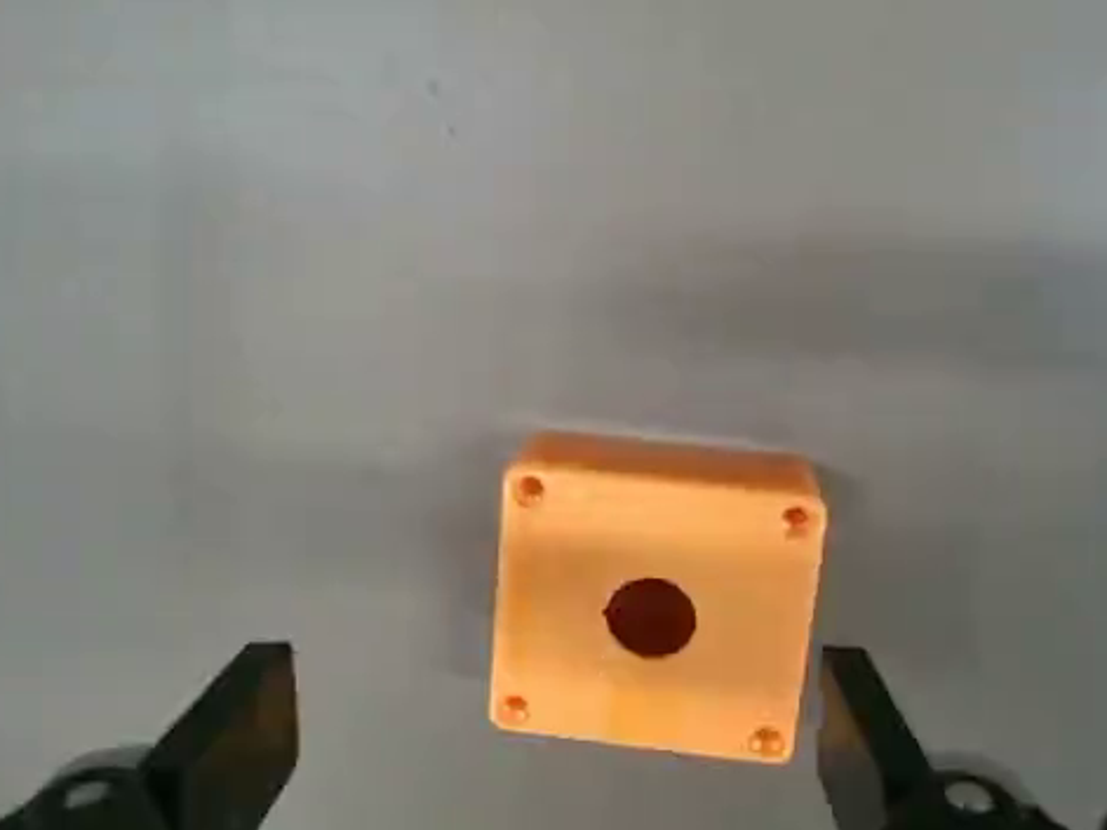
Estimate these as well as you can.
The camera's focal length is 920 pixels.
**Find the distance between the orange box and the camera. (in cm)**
22.0cm

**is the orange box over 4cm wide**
yes

